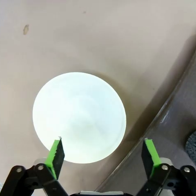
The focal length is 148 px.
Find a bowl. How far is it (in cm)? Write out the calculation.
Location: (79, 117)
Opposite edges: (38, 92), (120, 142)
Apparent size = √((120 - 38)² + (142 - 92)²) = 96 px
Physical size ≈ 11.0 cm
Depth = focal length · physical size / apparent size = 148 · 11.0 / 96 = 17.0 cm
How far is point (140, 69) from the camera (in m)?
0.196
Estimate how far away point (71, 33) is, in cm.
19.5
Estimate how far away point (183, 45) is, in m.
0.181
